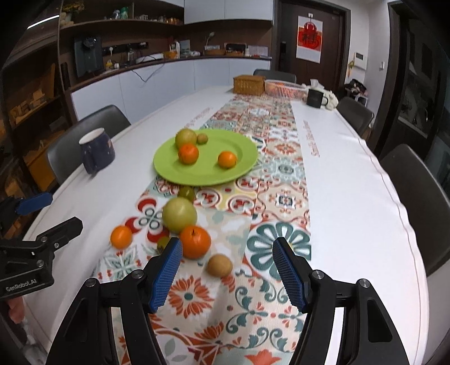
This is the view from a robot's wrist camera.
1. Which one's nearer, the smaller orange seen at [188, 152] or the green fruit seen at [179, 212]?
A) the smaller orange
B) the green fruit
B) the green fruit
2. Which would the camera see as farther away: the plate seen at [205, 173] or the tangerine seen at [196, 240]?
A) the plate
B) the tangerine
A) the plate
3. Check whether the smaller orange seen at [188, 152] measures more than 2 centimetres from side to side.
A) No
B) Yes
B) Yes
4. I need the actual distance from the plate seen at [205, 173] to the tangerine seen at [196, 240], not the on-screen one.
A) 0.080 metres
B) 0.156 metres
B) 0.156 metres
